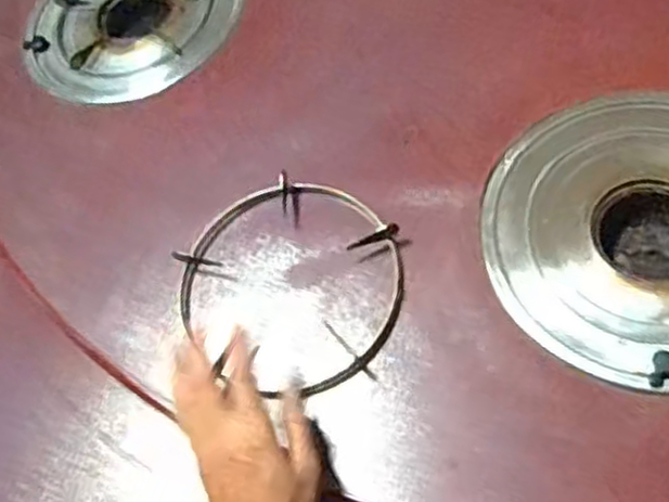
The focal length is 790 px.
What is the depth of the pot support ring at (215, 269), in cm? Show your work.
Endpoints: (173, 252), (371, 364)
Actual size ≈ 19.1 cm
Size in pixels = √((371 - 173)² + (364 - 252)²) = 227 px
Distance from the camera = focal length × actual size / size in pixels = 790 × 19.1 / 227 = 66.5 cm
